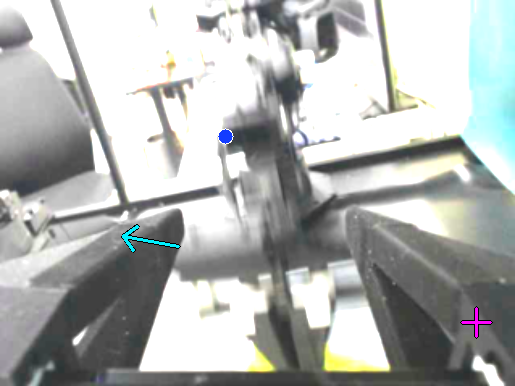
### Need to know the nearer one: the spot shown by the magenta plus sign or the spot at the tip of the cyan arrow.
the spot shown by the magenta plus sign

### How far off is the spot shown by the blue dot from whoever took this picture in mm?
320 millimeters

